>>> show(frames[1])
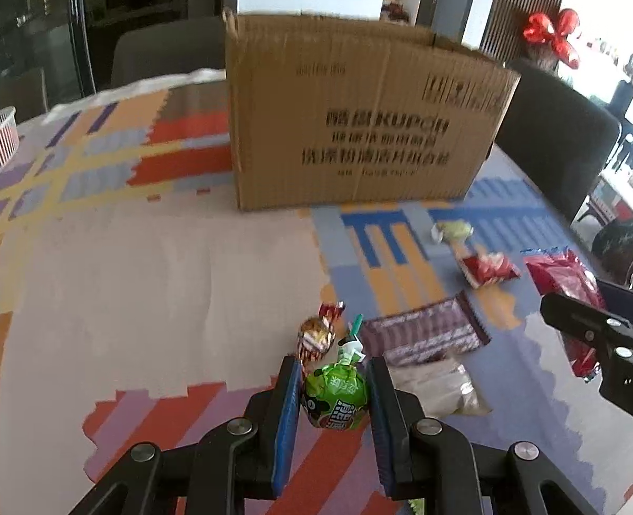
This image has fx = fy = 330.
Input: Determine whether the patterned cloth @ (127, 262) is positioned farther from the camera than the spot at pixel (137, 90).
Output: No.
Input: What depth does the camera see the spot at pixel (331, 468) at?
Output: That's 14.9 centimeters.
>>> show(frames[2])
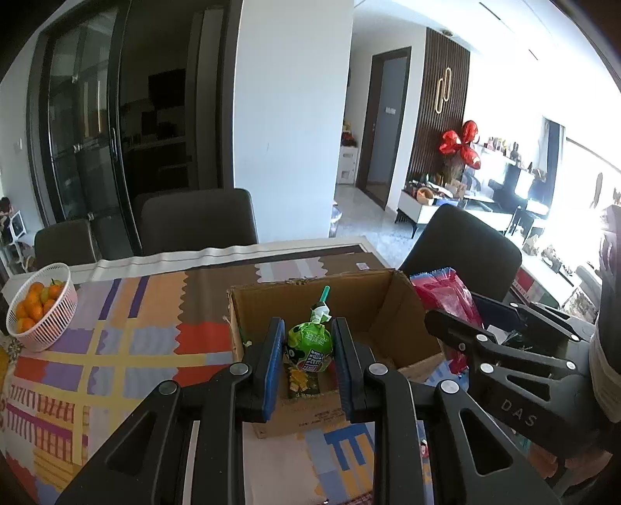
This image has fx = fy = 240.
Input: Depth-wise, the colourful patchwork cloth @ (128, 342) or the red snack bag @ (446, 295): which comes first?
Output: The red snack bag is closest.
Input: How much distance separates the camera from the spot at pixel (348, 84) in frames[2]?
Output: Close to 307.1 centimeters.
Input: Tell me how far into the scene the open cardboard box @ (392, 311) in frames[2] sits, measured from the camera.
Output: Estimated at 34.0 centimeters.
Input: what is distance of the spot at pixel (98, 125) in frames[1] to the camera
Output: That's 40.2 centimeters.
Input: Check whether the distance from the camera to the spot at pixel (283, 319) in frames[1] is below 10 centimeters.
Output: No.
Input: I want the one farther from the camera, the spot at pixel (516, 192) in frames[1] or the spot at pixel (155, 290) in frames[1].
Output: The spot at pixel (516, 192) in frames[1].
